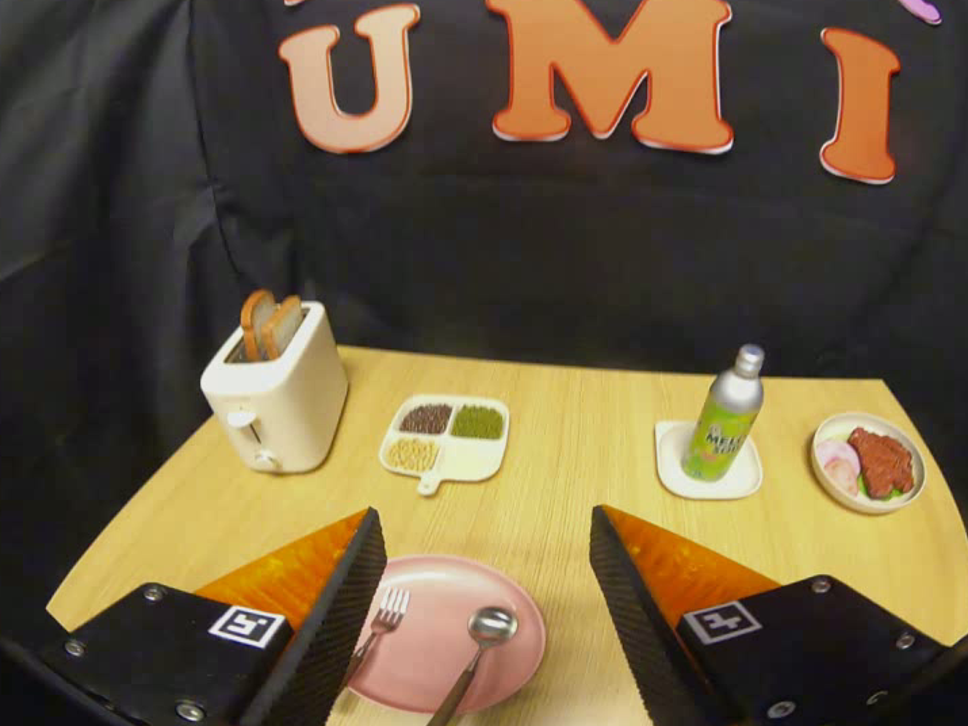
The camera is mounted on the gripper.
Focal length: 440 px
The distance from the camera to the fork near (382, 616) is 0.326 m.
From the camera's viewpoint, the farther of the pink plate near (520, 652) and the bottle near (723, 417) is the bottle.
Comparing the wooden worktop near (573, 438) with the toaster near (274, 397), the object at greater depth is the wooden worktop.
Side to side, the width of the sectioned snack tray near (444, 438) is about 0.159 m.
